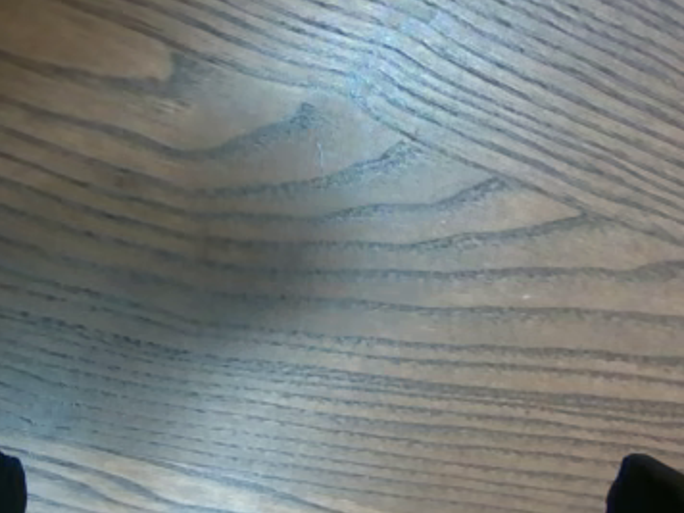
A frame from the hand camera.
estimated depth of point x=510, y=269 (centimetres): 20.2
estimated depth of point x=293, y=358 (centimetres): 19.5
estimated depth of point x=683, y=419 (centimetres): 23.6
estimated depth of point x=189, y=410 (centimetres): 19.3
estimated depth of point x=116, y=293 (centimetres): 17.7
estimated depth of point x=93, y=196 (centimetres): 16.7
